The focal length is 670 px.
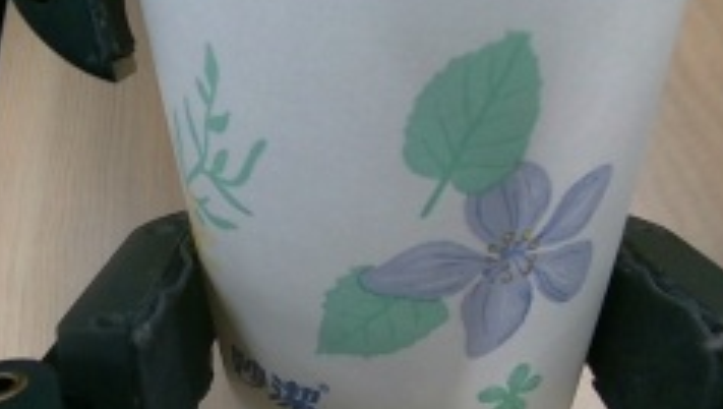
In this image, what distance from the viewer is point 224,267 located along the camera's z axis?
7.5 centimetres

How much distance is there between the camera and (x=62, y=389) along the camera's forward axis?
66 mm

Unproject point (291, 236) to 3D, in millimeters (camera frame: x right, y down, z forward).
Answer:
(-7, 3, 66)

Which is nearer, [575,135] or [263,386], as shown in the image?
[575,135]

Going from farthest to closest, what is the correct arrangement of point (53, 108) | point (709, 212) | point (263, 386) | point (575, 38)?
point (53, 108) > point (709, 212) > point (263, 386) > point (575, 38)

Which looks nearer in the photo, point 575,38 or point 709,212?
point 575,38

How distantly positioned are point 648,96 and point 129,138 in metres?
0.190

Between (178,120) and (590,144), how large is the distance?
4.1cm

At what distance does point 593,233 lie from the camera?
71 millimetres

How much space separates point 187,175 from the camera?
0.072 meters

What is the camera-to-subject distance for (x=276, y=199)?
2.51 inches

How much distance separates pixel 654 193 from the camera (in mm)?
194

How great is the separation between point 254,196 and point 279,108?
0.011m

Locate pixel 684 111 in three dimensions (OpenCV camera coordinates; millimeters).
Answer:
(99, -28, 207)

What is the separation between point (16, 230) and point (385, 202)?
18.5 cm

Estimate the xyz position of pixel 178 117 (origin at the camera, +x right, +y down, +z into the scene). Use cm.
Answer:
(-1.9, -0.9, 6.8)

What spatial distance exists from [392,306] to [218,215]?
0.068 feet

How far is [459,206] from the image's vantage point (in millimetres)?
62

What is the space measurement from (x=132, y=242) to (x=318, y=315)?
0.101 feet

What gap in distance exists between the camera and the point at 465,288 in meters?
0.068

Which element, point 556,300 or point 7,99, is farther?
point 7,99

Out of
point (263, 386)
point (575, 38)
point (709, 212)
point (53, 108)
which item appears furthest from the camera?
point (53, 108)

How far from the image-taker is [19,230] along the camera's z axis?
208 millimetres
